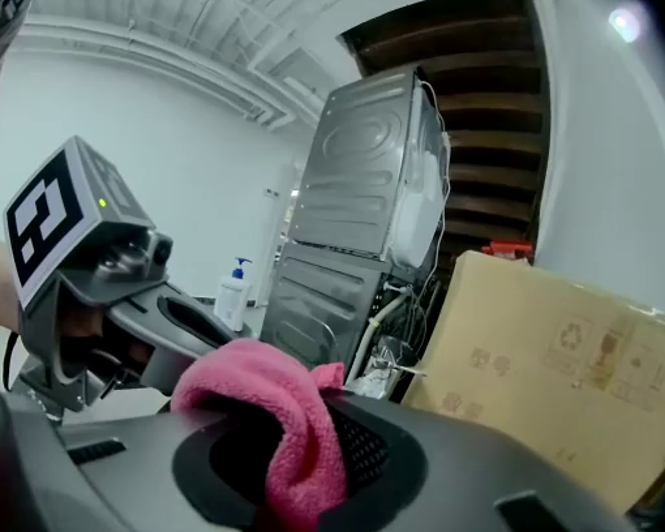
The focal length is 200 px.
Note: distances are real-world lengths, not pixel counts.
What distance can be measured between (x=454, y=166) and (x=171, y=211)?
2.538 meters

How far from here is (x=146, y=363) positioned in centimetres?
6.4

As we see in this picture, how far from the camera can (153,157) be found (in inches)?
49.38

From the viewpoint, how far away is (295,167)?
2.492 meters

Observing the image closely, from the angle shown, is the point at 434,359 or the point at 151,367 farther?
the point at 434,359

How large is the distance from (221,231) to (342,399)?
2262mm

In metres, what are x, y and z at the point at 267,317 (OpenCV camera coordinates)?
(-0.308, 0.247, 0.886)

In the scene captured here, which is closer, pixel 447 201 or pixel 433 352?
pixel 433 352

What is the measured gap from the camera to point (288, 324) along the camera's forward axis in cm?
79.0

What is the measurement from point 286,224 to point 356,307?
2184mm

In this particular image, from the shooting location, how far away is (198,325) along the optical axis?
0.123 meters

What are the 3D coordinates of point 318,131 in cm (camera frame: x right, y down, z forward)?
(-4.8, -65.2, 86.5)

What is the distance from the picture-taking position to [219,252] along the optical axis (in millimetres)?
1968

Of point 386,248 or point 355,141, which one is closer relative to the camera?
point 386,248

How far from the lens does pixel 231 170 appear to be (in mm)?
1879

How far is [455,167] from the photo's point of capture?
4.728 ft

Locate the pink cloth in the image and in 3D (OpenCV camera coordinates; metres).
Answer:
(291, 423), at (-0.014, 0.062, 0.062)

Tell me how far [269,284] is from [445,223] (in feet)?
7.213
